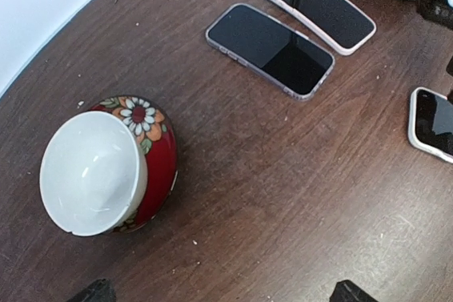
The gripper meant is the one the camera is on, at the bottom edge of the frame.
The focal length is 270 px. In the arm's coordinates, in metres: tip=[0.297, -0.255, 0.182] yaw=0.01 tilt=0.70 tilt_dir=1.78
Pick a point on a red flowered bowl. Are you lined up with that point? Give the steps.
Red flowered bowl: pixel (162, 163)
Going straight down, the gripper lands at: (250, 256)
Error right in the image: about -0.088 m
Error up in the image: about 0.093 m
Image right, in the arm's axes = (cos(yaw), sin(yaw)) = (cos(0.01), sin(0.01)) = (1.000, 0.010)
Image up, in the arm's axes = (-sin(yaw), cos(yaw)) = (-0.010, 1.000)
Move = error right * image right + error up * image up = -0.088 * (1.000, 0.010) + 0.093 * (-0.010, 1.000) = (-0.089, 0.092) m
Target = tip + move = (0.297, -0.255) + (-0.089, 0.092) = (0.208, -0.163) m
Length of the move = sqrt((-0.089)^2 + 0.092^2) = 0.128 m
Lined up (within 0.02 m)? 0.128 >= 0.02, so no
